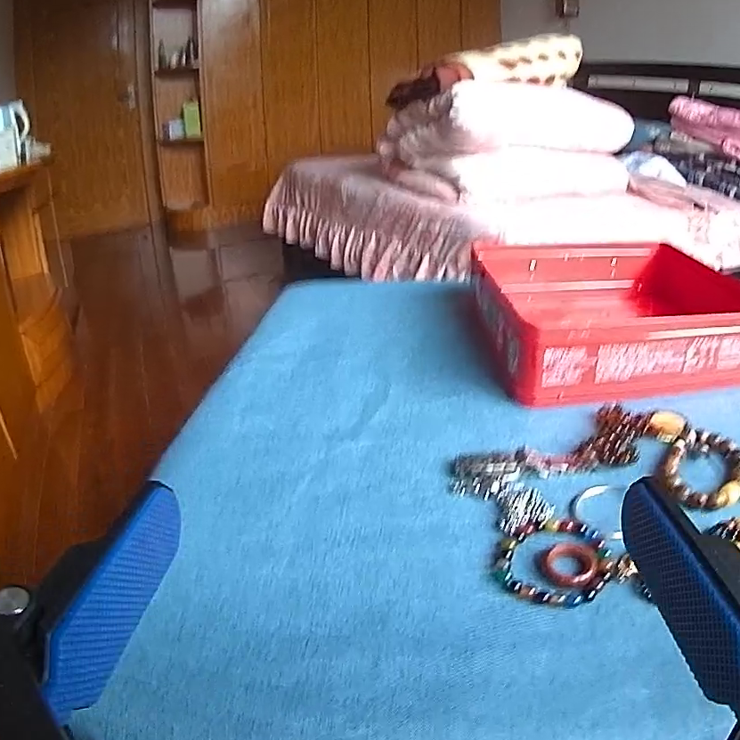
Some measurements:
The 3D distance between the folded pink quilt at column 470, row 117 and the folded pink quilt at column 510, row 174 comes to 19.3cm.
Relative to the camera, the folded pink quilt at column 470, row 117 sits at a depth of 126.2cm.
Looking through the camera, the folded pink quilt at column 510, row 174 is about 136.5cm away.
